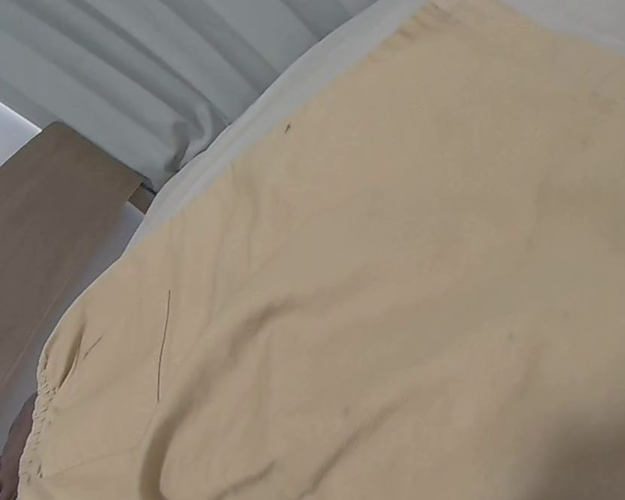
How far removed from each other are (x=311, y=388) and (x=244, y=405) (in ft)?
0.09

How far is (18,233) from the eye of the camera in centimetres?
96.9

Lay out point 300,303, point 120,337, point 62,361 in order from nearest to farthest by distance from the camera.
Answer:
point 300,303
point 120,337
point 62,361

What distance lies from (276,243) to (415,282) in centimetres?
9.3

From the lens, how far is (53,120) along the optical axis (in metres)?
1.20

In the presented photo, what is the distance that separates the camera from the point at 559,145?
4.81 inches

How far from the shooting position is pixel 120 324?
0.927 ft

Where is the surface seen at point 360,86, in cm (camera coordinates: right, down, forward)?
(2.6, -9.1, 21.8)

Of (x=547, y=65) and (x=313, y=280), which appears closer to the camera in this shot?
(x=313, y=280)

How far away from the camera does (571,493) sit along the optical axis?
6.0 centimetres

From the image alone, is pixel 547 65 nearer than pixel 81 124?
Yes

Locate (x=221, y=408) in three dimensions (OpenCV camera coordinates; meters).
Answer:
(-0.032, 0.055, 0.127)

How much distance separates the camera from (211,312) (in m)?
0.20

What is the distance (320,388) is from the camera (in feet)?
0.35

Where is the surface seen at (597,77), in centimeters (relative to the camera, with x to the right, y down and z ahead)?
(10.8, -7.2, 13.3)

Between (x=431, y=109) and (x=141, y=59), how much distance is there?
1.21 meters

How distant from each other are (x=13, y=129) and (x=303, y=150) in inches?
57.29

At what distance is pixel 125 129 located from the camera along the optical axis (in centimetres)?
122.1

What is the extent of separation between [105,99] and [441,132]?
1294 millimetres

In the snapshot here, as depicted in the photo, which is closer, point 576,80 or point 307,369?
point 307,369

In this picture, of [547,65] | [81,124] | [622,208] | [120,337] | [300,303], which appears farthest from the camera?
[81,124]

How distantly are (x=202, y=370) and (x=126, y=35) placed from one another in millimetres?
1270

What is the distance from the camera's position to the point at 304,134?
223 millimetres
